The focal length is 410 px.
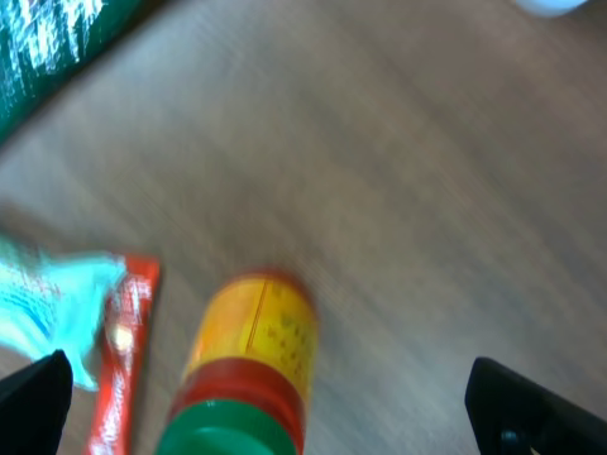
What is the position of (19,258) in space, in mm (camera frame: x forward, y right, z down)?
(222, -164, 18)

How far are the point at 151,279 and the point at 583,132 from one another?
0.263 metres

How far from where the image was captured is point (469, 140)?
0.241 metres

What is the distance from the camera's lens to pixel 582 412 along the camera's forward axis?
71 millimetres

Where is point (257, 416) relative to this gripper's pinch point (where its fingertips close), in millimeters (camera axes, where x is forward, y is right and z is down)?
(45, -8, 30)

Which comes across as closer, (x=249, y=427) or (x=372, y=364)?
(x=249, y=427)

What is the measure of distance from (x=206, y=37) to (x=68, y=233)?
147mm

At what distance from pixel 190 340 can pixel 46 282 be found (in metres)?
0.092

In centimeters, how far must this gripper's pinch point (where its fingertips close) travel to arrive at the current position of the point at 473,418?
4.8

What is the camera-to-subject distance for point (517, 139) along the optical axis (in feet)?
0.791

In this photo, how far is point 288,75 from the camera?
0.770 feet

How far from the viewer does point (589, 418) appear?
0.228 feet

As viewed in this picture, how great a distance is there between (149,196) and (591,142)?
0.256 m

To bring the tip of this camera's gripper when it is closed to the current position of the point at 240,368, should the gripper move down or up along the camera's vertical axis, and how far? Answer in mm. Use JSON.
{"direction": "down", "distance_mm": 20}

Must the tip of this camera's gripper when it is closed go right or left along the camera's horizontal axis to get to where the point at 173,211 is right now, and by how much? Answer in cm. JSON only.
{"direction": "left", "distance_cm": 7.1}

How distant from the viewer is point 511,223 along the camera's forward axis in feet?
0.812

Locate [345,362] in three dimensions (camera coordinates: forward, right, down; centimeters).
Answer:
(25.9, 2.6, 8.4)

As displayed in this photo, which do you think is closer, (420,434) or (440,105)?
(440,105)

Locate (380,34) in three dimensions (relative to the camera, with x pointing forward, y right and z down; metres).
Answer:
(0.232, 0.042, -0.108)

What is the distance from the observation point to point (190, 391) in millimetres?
151

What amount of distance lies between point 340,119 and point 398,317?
0.124 meters

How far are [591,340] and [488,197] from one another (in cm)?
10.7

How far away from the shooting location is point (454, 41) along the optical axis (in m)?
0.233

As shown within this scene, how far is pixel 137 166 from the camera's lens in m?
0.241

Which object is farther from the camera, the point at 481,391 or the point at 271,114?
the point at 271,114

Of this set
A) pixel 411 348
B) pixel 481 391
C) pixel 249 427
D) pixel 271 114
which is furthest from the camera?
pixel 411 348

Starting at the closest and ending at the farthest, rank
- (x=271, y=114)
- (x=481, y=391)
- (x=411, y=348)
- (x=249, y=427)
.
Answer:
(x=481, y=391) → (x=249, y=427) → (x=271, y=114) → (x=411, y=348)
